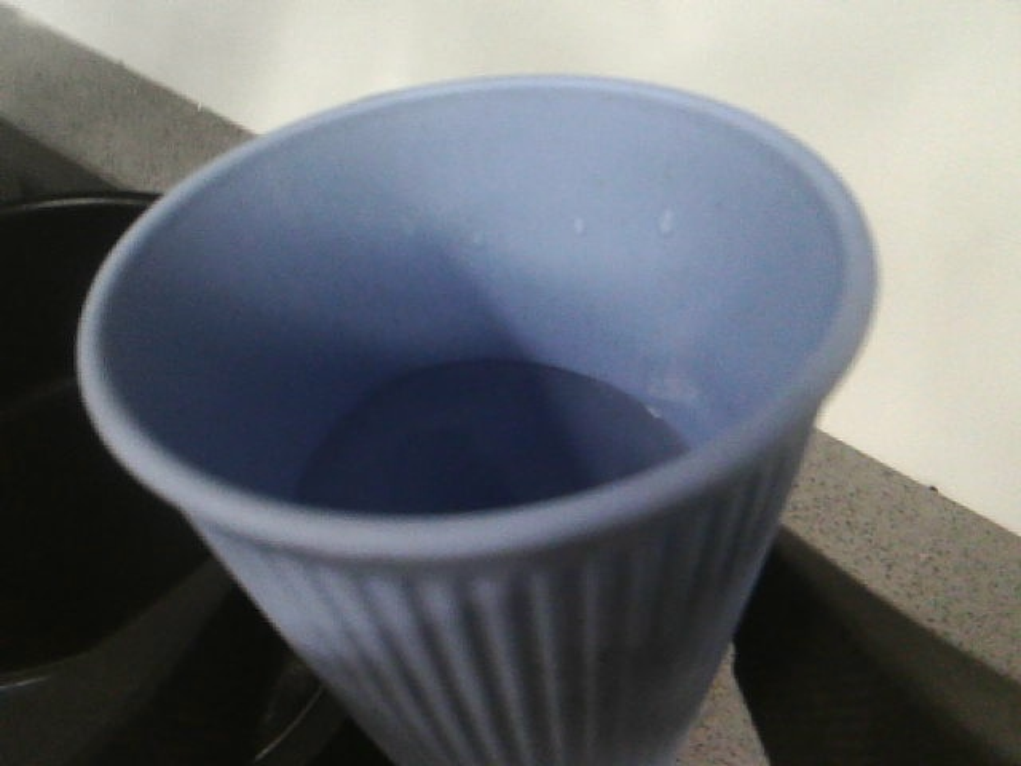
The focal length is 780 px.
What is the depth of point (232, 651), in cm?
9.2
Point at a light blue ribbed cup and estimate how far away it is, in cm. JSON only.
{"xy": [629, 235], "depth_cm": 11.8}
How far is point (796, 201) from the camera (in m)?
0.090
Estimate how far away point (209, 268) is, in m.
0.100
